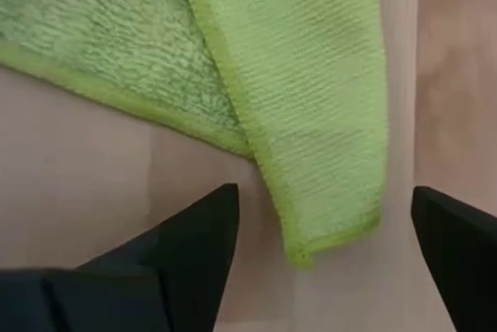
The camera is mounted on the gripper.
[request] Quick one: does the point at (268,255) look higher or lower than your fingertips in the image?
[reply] lower
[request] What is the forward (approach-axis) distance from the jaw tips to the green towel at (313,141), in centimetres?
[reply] 0.8
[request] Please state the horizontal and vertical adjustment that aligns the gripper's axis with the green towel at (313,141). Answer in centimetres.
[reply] 0.4 to the left; 2.0 up
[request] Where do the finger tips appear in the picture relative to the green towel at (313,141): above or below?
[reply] below
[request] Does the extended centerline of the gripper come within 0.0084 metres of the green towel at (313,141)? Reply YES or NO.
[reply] NO
